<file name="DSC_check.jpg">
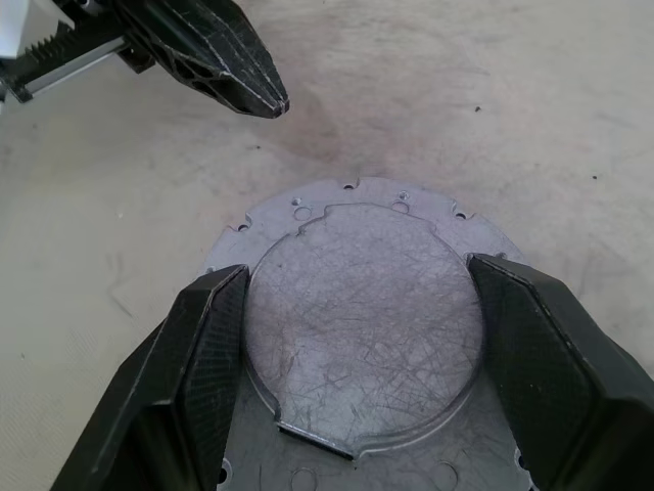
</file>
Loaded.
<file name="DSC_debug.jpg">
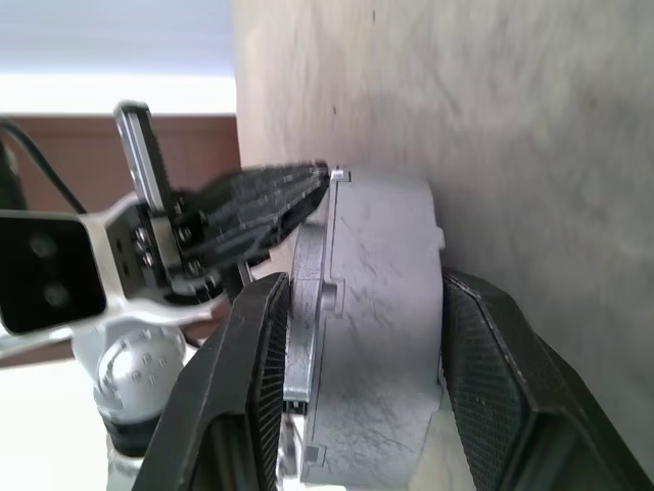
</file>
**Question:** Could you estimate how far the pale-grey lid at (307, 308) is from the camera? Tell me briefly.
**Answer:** Estimated at 95 mm.

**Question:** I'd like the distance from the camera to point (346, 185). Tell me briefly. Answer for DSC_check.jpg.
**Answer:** The depth is 120 mm.

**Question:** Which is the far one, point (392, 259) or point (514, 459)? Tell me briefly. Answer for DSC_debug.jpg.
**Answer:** Point (392, 259) is deeper.

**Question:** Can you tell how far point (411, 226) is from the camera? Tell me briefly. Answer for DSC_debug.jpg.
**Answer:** Depth: 97 mm.

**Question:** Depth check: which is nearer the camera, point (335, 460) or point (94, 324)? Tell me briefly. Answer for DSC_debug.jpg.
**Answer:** The closer one is point (335, 460).

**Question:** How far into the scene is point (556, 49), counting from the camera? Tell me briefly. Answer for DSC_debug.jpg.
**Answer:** 79 mm from the camera.

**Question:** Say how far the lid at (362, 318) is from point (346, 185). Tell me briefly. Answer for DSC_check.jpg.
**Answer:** I get 43 mm.

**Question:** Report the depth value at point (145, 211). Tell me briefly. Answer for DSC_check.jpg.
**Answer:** Approximately 159 mm.

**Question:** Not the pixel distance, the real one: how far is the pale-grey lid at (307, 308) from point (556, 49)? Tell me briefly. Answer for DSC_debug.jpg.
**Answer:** About 76 mm apart.

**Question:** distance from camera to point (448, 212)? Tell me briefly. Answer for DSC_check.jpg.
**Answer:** Around 113 mm.

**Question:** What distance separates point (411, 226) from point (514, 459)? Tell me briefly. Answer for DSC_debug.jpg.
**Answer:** The distance is about 52 mm.

